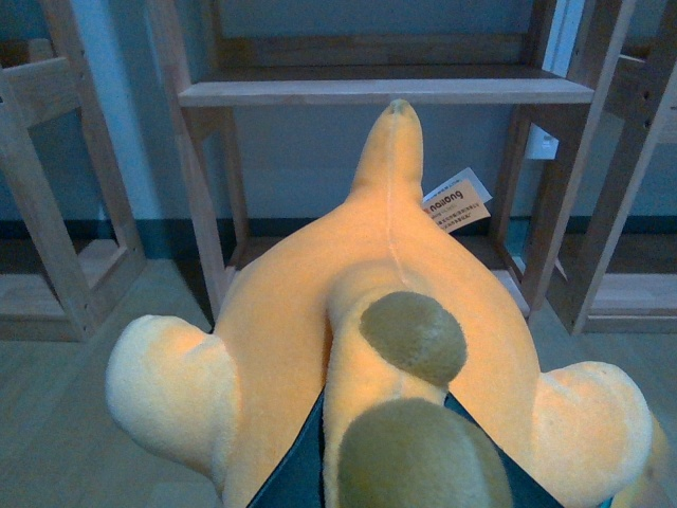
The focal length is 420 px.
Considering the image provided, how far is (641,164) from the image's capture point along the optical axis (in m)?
0.655

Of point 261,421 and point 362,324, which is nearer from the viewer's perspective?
point 362,324

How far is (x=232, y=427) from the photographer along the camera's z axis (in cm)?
12.8

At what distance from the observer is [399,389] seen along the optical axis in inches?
2.70

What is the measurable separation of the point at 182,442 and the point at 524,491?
0.358 ft

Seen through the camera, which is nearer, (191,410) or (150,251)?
(191,410)

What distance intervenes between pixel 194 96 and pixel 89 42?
18.18 inches

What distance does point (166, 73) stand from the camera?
0.594 m

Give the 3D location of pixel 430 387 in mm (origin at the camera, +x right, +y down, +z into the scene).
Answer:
(16, 22, 71)

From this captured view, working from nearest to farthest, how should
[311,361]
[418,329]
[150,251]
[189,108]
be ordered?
1. [418,329]
2. [311,361]
3. [189,108]
4. [150,251]

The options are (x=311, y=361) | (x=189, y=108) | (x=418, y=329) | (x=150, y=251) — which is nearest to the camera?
(x=418, y=329)

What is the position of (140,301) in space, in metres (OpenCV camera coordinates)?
(-0.451, 0.098, 0.953)

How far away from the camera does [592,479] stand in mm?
134

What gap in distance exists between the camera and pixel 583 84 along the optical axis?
0.645 m

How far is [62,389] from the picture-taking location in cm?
76.5

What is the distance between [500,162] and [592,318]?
0.417m

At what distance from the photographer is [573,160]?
679 millimetres

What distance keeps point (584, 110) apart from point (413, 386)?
2.390ft

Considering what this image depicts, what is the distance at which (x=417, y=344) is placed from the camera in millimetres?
69

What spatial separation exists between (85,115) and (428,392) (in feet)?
3.326

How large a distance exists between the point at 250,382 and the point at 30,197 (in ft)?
2.588

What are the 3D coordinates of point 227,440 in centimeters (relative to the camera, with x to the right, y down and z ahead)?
(-3.4, 5.6, 12.8)

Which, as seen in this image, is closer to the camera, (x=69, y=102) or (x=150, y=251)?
(x=69, y=102)
